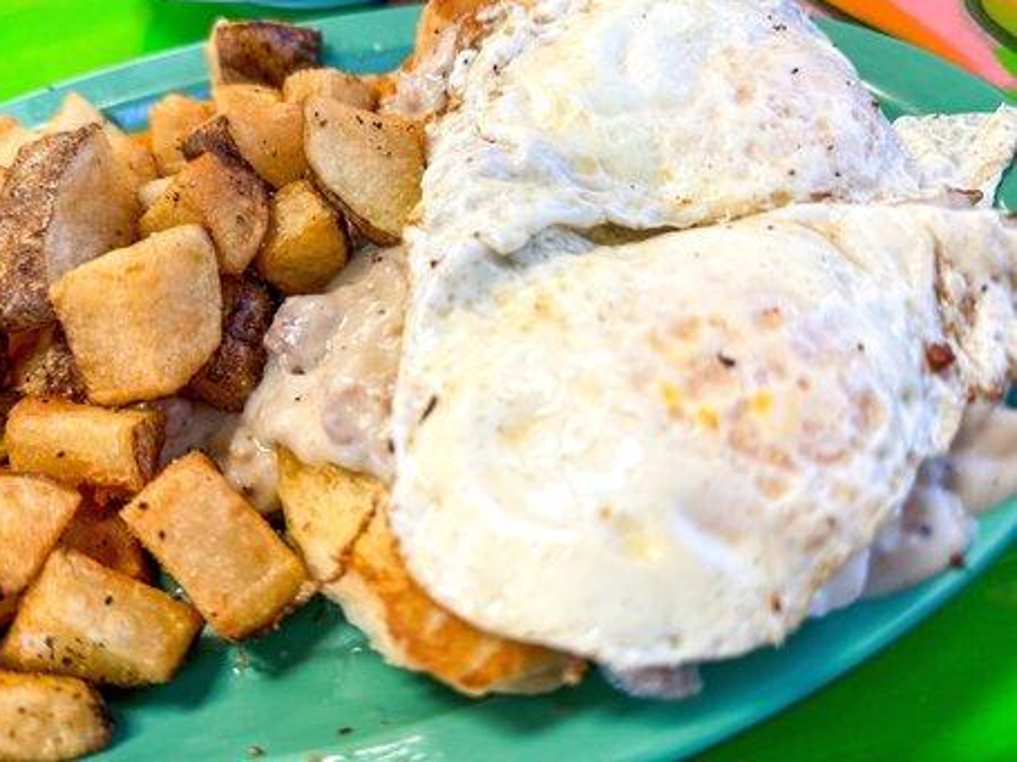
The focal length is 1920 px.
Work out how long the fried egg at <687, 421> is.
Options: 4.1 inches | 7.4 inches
4.1 inches
